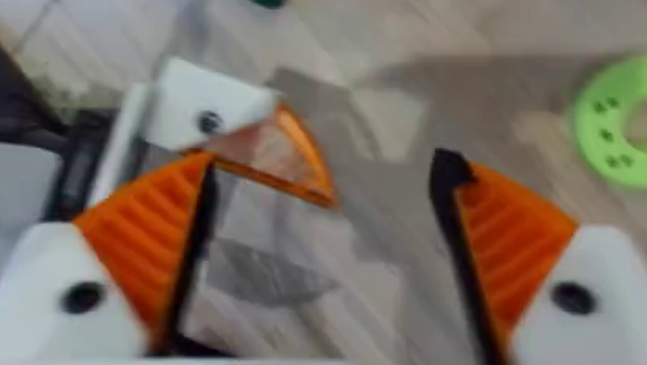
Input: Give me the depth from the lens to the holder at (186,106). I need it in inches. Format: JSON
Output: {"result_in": 9.9}
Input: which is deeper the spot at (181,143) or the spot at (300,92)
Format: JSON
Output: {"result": "spot at (300,92)"}
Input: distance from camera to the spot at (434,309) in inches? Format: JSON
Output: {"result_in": 17.3}
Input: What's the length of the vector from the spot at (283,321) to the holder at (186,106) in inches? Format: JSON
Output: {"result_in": 10.1}
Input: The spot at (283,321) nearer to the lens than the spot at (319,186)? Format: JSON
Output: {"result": false}
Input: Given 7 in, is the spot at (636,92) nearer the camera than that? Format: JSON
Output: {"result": false}
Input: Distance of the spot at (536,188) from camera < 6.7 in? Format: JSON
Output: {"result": false}
